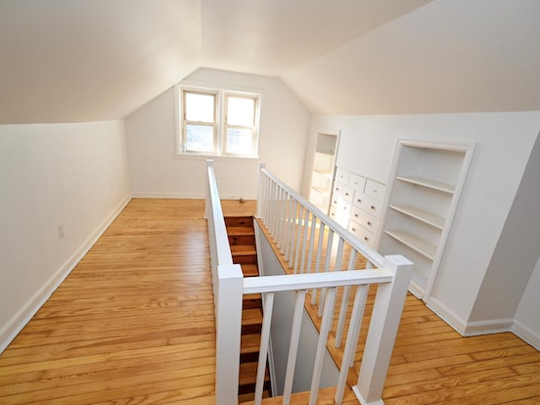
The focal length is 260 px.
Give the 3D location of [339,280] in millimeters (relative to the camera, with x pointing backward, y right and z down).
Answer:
(-1045, 284, 316)

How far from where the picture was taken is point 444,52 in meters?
1.74

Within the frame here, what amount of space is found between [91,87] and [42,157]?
675 mm

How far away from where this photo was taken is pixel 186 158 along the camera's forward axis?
4588 millimetres

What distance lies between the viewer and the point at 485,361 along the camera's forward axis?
1.75m

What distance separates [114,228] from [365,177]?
329 centimetres

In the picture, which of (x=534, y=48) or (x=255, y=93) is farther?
(x=255, y=93)

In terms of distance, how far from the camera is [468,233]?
2008 millimetres

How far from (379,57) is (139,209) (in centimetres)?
379

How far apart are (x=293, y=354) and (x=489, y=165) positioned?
1904 mm

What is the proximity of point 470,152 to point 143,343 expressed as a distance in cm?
272

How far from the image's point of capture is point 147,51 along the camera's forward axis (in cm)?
208

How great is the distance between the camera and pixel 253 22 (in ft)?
7.15

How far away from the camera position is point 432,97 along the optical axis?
7.10ft

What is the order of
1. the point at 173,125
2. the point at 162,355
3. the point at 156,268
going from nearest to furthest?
the point at 162,355 < the point at 156,268 < the point at 173,125

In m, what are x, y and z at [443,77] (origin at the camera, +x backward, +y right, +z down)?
(-1.91, 1.28, -0.92)

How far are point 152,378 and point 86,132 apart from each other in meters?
2.62

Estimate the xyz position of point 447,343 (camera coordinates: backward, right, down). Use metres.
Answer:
(-1.88, 1.30, 1.03)

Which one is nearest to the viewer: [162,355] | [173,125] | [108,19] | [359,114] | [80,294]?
[108,19]

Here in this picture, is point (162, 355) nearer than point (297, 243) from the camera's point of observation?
Yes

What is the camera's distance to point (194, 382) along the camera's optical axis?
4.77ft

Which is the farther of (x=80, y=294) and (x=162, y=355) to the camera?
(x=80, y=294)

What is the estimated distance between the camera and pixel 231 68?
4088mm
